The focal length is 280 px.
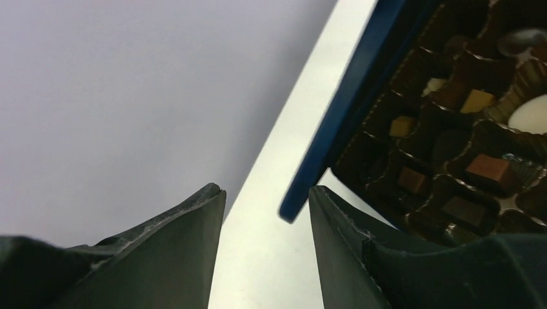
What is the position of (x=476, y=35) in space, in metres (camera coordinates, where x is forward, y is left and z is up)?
(0.214, -0.159, 0.092)

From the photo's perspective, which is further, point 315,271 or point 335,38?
point 335,38

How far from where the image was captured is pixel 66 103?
393 mm

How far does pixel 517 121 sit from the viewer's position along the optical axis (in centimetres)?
18.1

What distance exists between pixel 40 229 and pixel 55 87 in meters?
0.219

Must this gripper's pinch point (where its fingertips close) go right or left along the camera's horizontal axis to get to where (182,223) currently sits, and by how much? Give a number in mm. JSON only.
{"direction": "left", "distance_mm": 25}

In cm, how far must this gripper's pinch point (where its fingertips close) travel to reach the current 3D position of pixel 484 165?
14.1

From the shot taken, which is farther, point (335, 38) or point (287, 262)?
point (335, 38)

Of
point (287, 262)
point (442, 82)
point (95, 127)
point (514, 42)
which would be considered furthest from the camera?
point (95, 127)

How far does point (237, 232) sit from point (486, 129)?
1.172 feet

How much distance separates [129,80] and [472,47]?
0.424 meters

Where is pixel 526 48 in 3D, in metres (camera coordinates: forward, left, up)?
(0.181, -0.167, 0.069)

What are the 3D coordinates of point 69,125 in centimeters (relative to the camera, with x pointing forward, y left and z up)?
(40.2, 29.3, 4.2)

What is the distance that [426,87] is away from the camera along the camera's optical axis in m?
0.244

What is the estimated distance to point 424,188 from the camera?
0.207 m

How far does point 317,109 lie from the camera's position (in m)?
0.400

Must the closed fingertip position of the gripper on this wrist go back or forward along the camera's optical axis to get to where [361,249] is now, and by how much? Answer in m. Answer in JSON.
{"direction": "back", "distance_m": 0.081}

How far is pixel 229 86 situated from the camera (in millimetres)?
492

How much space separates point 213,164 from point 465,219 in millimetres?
410

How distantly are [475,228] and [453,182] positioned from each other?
31 mm

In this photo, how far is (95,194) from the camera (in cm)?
44.4

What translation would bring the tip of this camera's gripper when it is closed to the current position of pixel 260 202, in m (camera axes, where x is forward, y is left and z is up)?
(0.274, 0.013, -0.055)

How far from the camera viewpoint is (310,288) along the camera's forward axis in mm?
290

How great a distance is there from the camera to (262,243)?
1.257 ft

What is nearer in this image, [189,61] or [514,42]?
[514,42]

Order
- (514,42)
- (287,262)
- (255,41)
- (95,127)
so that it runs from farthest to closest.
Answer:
(255,41)
(95,127)
(287,262)
(514,42)

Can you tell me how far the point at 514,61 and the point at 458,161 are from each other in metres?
0.073
